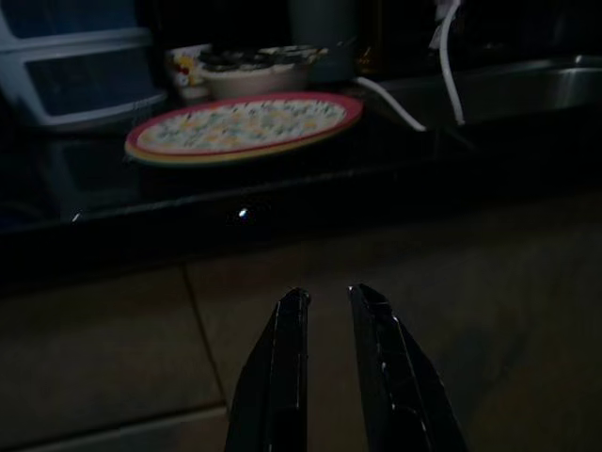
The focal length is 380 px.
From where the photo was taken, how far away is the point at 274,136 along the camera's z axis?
0.316 m

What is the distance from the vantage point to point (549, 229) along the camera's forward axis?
35.1 cm

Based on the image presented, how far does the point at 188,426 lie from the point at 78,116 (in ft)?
1.424

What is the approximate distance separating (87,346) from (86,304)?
0.042 metres

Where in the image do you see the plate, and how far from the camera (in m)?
(240, 123), 0.374 m

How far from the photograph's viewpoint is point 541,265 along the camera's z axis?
1.215 feet

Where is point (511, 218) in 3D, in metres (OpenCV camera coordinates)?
(0.184, -0.004, 0.337)

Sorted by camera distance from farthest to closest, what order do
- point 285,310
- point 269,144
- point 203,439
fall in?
1. point 203,439
2. point 269,144
3. point 285,310

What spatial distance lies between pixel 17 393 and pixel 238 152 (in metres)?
0.284

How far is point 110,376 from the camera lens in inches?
12.95

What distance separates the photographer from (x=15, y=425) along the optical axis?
0.335 meters

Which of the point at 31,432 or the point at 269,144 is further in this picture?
the point at 31,432

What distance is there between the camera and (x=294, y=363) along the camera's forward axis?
7.7 cm

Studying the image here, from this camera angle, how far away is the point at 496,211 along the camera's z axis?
330 mm

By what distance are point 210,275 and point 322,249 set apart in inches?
3.65

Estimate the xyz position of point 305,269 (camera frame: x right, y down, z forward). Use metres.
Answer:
(0.000, 0.039, 0.319)

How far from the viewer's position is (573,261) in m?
0.375

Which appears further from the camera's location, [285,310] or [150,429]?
[150,429]
